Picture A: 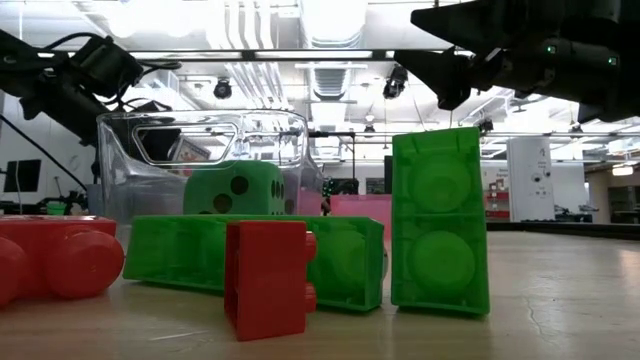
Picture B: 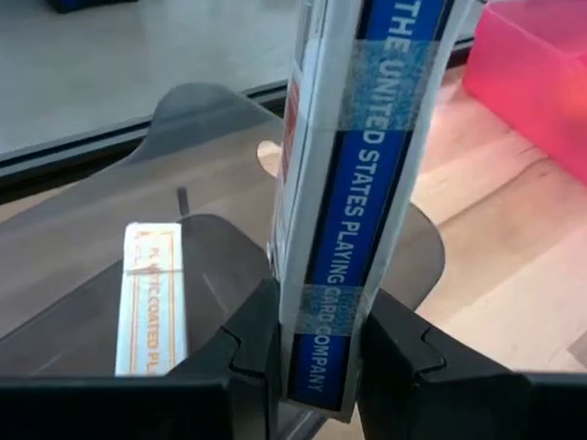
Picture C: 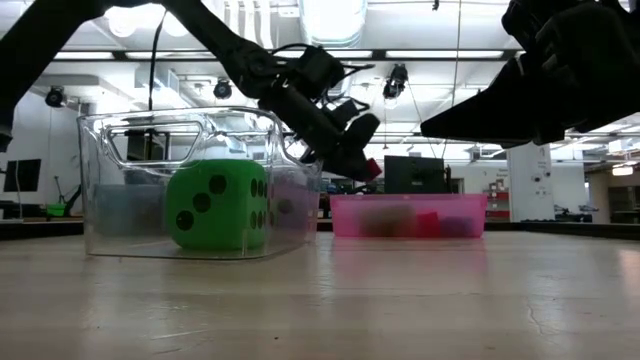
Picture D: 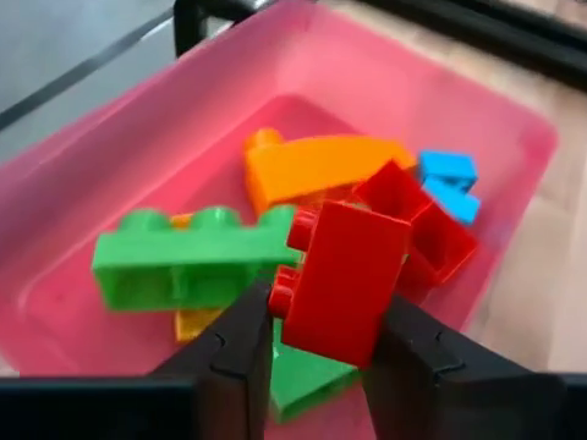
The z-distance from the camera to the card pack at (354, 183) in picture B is 3 inches.
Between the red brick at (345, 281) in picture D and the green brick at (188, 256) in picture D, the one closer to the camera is the red brick.
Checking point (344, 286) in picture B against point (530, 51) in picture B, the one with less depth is point (344, 286) in picture B.
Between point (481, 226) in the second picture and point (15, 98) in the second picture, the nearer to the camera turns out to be point (481, 226) in the second picture.
